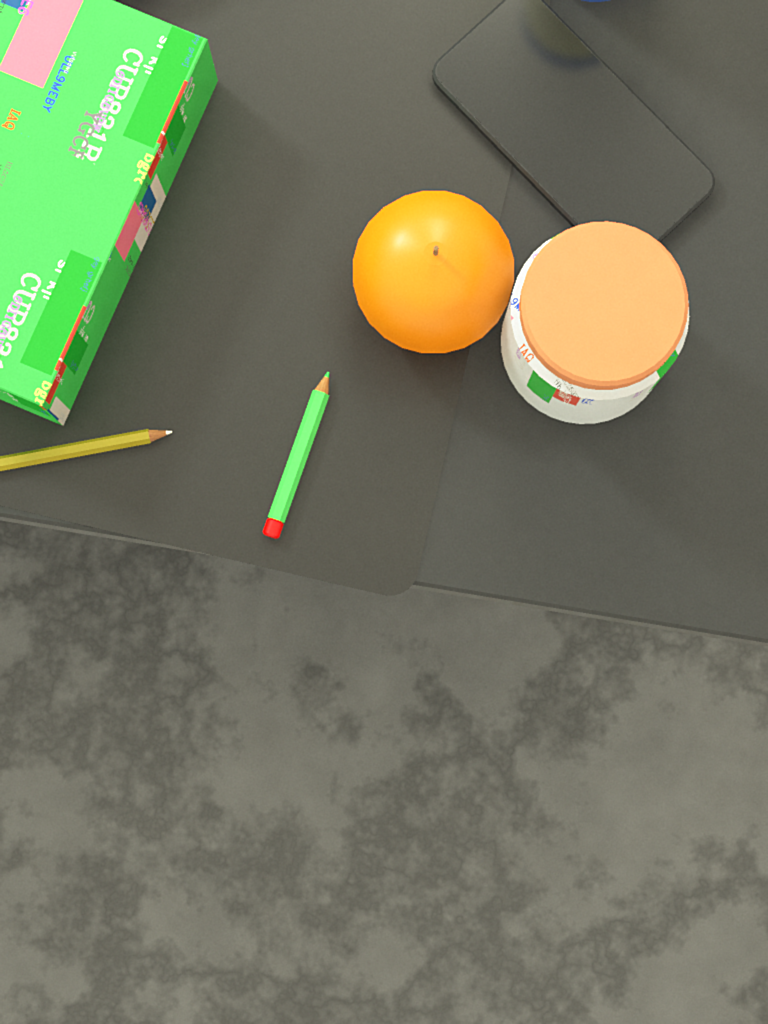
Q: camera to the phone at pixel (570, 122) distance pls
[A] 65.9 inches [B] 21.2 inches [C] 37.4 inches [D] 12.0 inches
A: [C]
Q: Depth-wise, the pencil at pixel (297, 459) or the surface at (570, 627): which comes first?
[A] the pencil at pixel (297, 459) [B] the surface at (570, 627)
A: [A]
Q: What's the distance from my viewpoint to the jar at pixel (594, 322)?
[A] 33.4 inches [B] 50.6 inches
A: [A]
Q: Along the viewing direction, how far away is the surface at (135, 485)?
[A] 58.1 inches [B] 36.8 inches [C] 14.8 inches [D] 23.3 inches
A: [B]
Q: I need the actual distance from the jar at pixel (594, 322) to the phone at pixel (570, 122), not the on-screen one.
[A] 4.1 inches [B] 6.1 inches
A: [B]
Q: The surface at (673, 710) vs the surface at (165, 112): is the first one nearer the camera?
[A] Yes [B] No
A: [B]
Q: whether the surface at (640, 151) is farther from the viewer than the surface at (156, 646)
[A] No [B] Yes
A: [A]
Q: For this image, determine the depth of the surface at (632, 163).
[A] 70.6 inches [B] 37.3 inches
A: [B]
